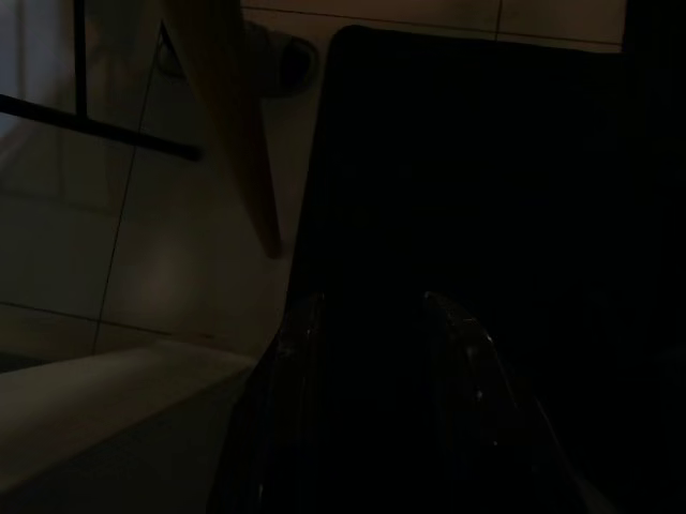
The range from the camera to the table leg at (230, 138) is 14.6 in.
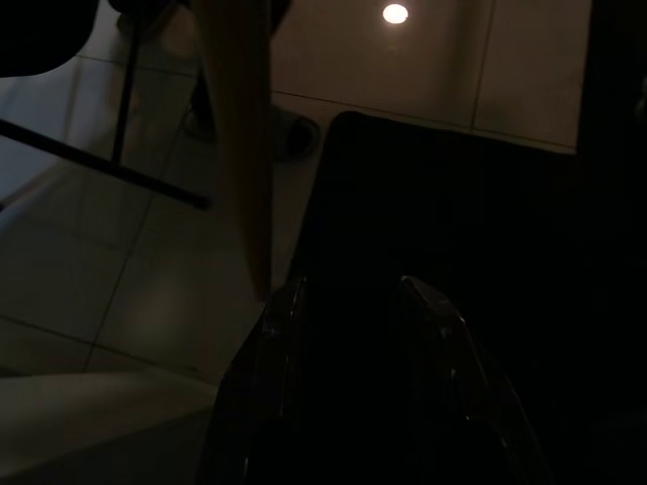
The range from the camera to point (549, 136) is 32.6 in.
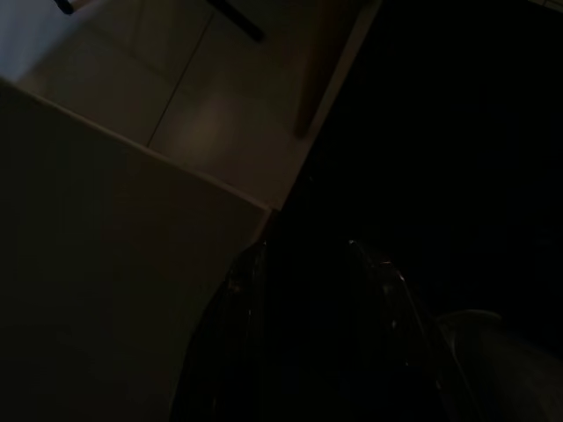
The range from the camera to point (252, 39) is 29.8 in.
